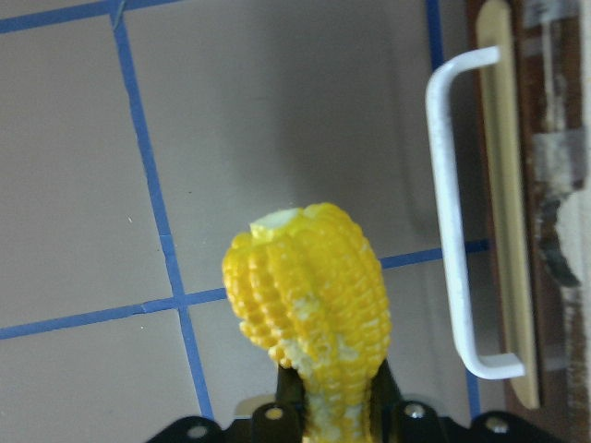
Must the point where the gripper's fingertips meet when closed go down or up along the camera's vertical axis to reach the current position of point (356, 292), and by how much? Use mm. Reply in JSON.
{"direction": "up", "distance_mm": 36}

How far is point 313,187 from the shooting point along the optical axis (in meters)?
0.356

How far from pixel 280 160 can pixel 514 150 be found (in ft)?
0.620

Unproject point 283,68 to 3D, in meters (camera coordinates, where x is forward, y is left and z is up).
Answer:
(0.338, 0.011, 0.122)

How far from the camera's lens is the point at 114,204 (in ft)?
1.163

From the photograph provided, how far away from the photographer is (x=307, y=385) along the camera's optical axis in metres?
0.137

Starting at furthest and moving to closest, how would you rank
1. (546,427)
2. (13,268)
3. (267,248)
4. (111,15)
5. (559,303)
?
(13,268)
(111,15)
(546,427)
(559,303)
(267,248)

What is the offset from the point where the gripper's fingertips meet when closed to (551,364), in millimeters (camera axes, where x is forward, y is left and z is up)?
(51, -113, -12)

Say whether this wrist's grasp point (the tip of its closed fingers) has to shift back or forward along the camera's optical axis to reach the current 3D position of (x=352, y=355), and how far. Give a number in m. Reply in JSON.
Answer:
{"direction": "back", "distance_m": 0.026}

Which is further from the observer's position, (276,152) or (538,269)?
(276,152)

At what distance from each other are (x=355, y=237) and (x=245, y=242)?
3.6cm

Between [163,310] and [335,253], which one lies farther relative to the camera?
[163,310]

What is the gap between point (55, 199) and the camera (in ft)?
1.155

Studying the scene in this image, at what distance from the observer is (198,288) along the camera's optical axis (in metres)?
0.369

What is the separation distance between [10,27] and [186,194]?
182mm

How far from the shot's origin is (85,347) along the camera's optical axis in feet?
1.233

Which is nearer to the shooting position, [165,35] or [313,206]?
[313,206]

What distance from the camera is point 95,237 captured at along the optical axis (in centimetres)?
35.9

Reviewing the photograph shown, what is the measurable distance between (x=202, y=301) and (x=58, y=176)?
15.6 cm

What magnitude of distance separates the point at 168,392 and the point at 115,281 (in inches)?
4.40

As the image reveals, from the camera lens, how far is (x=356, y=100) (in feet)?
1.129

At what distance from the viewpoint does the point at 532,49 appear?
17.5 centimetres

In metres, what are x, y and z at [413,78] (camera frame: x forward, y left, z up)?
(0.342, -0.092, 0.115)

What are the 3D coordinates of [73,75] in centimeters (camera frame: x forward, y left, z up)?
(33.4, 17.6, 11.6)

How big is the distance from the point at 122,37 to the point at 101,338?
0.825 feet

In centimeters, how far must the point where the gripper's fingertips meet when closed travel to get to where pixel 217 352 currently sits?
24.2

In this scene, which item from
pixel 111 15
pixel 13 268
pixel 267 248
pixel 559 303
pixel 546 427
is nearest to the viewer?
pixel 267 248
